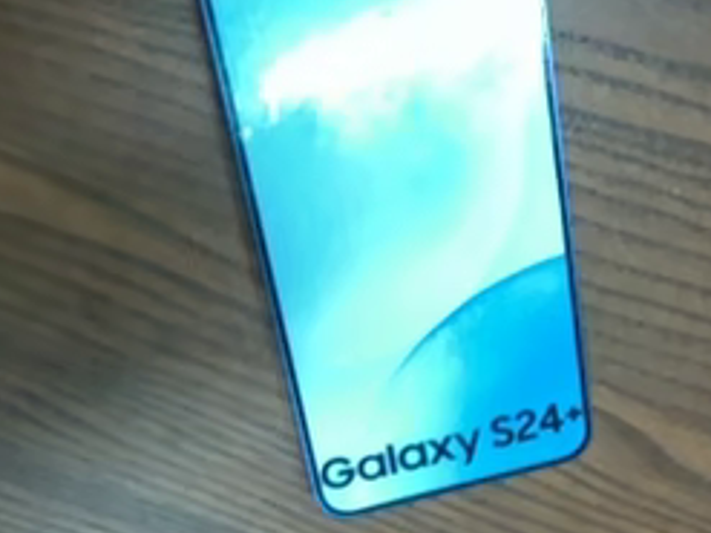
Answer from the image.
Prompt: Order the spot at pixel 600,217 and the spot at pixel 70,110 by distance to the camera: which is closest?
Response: spot at pixel 70,110

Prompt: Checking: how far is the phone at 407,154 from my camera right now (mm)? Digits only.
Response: 220

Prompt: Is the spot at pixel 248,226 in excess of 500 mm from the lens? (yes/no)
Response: no

